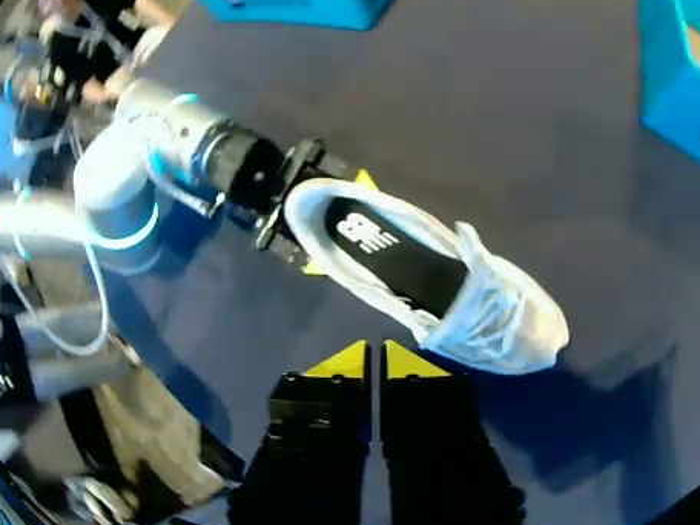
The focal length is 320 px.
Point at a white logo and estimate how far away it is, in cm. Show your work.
Position in the image: (358, 229)
Opposite edges: (343, 220), (384, 247)
Span in the image = sqrt((384 - 343)^2 + (247 - 220)^2) = 49 px
Actual span ≈ 5.0 cm
Distance = focal length * actual span / span in the image = 320 * 5.0 / 49 = 32.7 cm
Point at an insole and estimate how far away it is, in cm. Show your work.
Position in the image: (419, 275)
Opposite edges: (377, 275), (403, 232)
Span in the image = sqrt((403 - 377)^2 + (275 - 232)^2) = 50 px
Actual span ≈ 5.0 cm
Distance = focal length * actual span / span in the image = 320 * 5.0 / 50 = 32.0 cm
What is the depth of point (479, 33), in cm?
38.0
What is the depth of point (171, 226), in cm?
44.0
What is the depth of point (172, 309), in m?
0.411
